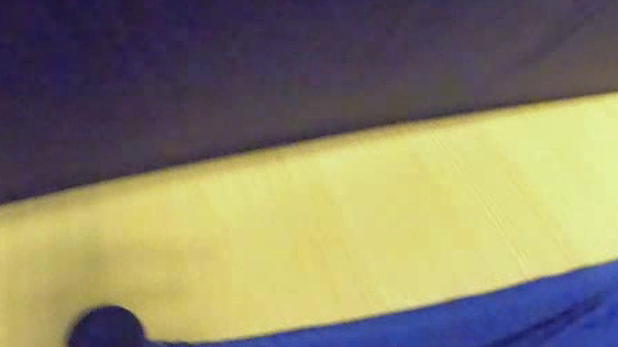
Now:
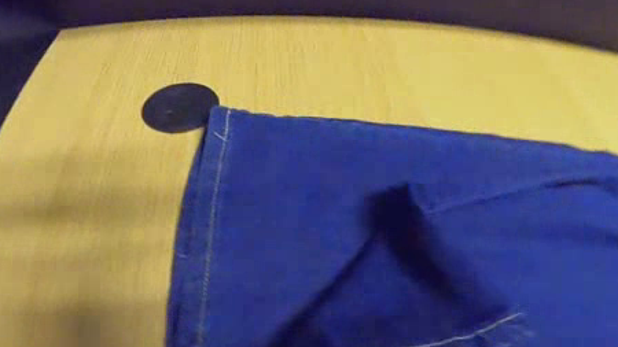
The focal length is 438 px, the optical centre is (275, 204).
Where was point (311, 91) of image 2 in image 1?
[240, 273]
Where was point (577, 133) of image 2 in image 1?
[549, 231]
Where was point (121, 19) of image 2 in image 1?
[5, 204]
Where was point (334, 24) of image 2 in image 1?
[250, 161]
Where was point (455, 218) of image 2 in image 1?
out of view
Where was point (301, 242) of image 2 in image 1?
out of view
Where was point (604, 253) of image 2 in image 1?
out of view
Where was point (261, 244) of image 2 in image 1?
out of view
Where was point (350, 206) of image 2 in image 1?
out of view
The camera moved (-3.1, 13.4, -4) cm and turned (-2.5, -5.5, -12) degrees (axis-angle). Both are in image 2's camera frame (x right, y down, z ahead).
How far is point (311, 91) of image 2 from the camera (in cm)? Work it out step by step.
Match in image 1: (240, 273)
Lens distortion: too large to triangulate
Depth ≈ 32.3 cm
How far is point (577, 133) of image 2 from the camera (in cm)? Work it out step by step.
Match in image 1: (549, 231)
Lens distortion: too large to triangulate
Depth ≈ 32.7 cm
